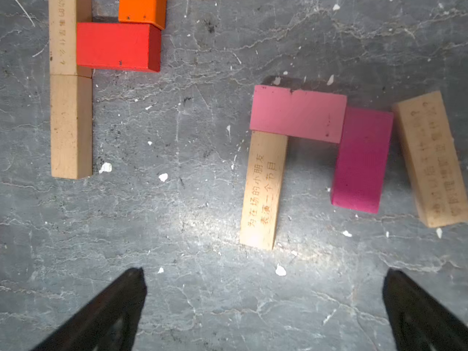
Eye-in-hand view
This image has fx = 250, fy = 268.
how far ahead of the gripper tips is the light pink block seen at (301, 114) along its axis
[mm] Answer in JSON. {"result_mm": 88}
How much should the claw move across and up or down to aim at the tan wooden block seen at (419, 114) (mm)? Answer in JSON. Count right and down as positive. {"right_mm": 91, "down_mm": -34}
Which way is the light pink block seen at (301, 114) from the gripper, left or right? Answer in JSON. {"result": "right"}
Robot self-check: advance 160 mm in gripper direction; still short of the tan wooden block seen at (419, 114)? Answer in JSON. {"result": false}
